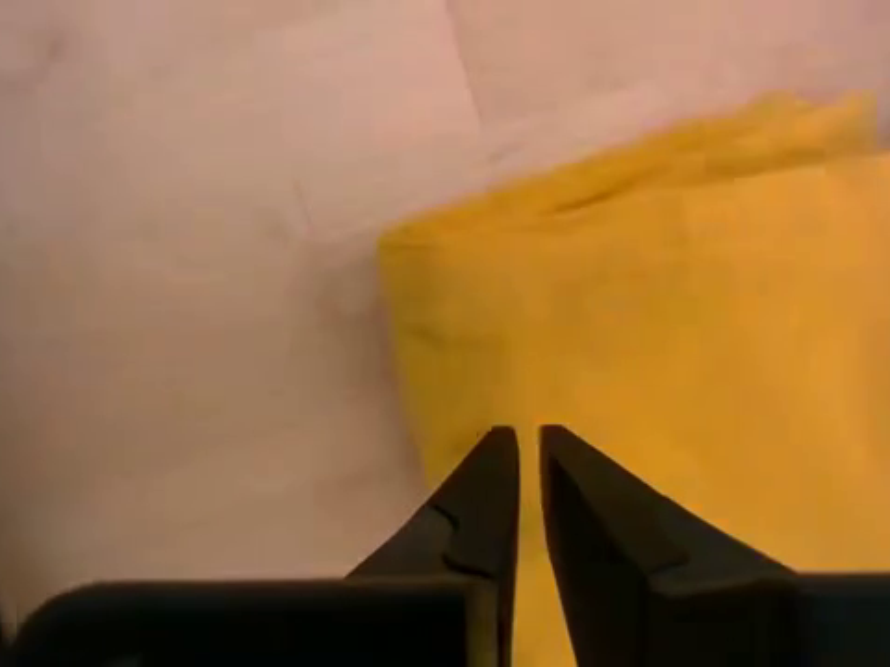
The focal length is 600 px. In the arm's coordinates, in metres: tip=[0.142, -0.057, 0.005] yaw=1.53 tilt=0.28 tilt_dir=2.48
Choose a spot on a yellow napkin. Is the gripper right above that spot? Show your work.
Yellow napkin: pixel (666, 299)
Spot straight below the gripper: (504, 423)
Gap right in the picture ~ 0.035 m
Gap up in the picture ~ 0.025 m
Picture right, in the arm's axes = (cos(yaw), sin(yaw)) = (cos(1.53), sin(1.53)) = (0.041, 0.999)
Picture up, in the arm's axes = (-sin(yaw), cos(yaw)) = (-0.999, 0.041)
Move = gap right * picture right + gap up * picture up = 0.035 * (0.041, 0.999) + 0.025 * (-0.999, 0.041) = (-0.024, 0.036) m
Target = tip + move = (0.142, -0.057) + (-0.024, 0.036) = (0.118, -0.021) m
Distance to move = sqrt((-0.024)**2 + 0.036**2) = 0.043 m
Lined up (within 0.02 m)? 0.043 >= 0.02, so no
